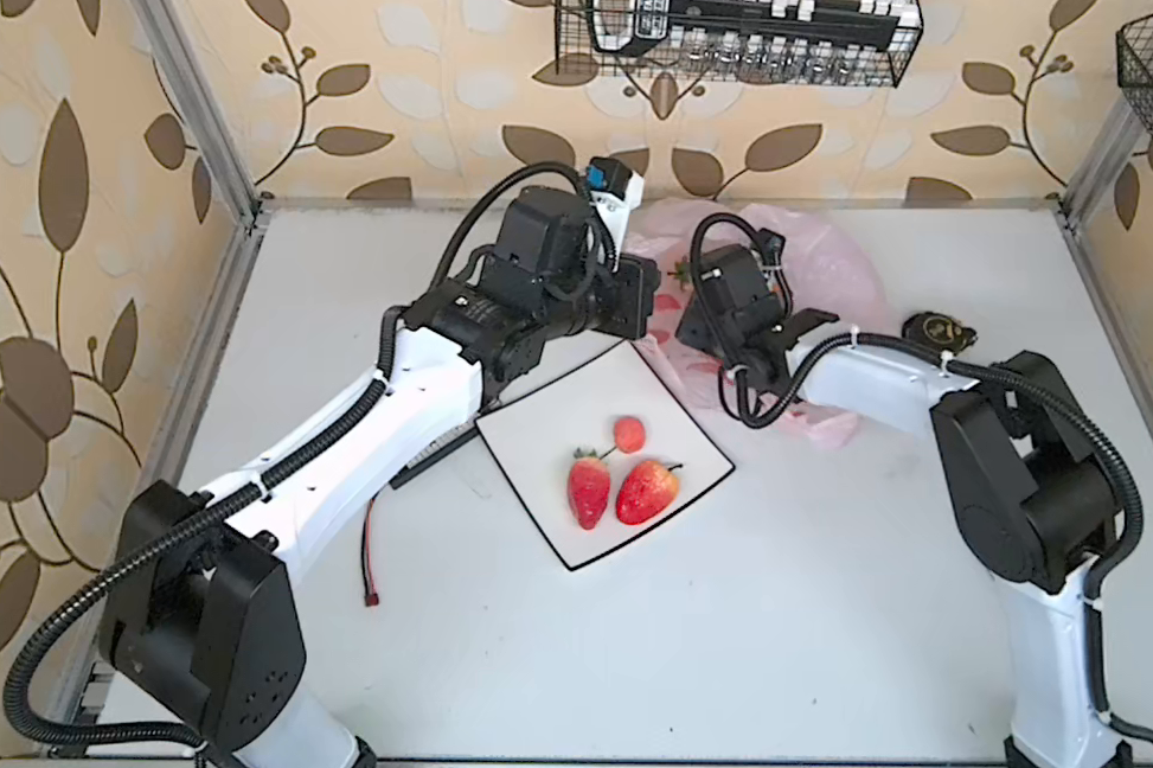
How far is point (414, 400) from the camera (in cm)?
53.6
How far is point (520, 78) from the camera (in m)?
1.11
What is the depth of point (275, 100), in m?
1.14
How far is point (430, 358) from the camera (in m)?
0.56
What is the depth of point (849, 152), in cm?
120.1
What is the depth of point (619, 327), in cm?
73.2
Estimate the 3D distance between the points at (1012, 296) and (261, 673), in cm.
99.6
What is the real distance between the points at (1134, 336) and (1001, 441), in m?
0.74
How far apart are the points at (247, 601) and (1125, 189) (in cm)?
119.5
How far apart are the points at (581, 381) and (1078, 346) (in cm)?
61.5
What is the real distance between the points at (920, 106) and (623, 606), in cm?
72.9
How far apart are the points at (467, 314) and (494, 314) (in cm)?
1.8
